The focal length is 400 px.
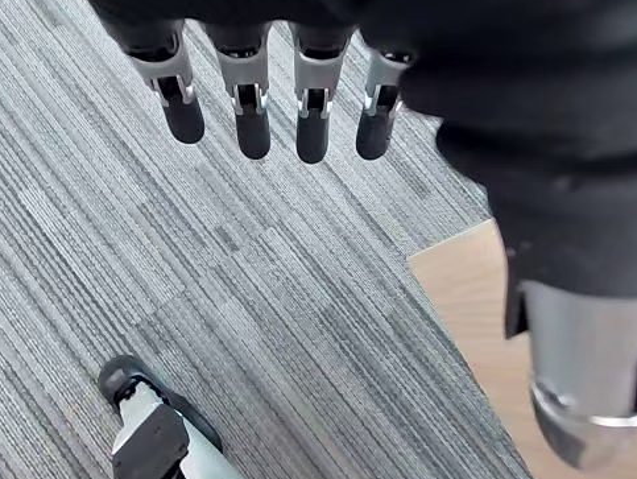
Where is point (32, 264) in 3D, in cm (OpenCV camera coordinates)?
(-37.8, 3.3, 51.5)

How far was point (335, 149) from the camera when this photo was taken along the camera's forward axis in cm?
70.0

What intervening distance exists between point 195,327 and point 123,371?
10.4 cm

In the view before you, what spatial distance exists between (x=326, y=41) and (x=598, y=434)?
0.113 m

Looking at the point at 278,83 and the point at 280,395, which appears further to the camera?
the point at 278,83

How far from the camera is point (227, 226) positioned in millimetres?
605

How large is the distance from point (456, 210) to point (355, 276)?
0.791 ft

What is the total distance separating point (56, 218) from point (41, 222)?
1.8 centimetres

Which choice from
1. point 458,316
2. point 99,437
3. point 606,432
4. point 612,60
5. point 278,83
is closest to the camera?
point 612,60

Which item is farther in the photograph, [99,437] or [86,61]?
[86,61]

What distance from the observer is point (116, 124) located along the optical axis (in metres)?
0.596

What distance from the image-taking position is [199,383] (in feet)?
1.759

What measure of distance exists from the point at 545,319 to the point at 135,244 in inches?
22.61

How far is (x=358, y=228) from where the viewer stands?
26.36 inches

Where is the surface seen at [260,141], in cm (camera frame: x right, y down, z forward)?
(-2.5, -4.2, 16.7)

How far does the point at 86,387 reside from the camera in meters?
0.497

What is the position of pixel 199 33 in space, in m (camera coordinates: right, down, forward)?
(-0.208, -0.361, 0.682)

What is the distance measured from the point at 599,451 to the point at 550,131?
0.065 meters

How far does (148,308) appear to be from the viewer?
0.542m

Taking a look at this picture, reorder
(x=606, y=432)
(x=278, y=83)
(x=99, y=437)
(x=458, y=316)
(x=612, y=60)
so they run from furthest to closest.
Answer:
(x=278, y=83), (x=458, y=316), (x=99, y=437), (x=606, y=432), (x=612, y=60)

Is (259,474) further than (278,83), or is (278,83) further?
(278,83)

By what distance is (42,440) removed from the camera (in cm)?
46.9

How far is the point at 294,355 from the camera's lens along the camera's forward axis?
583mm
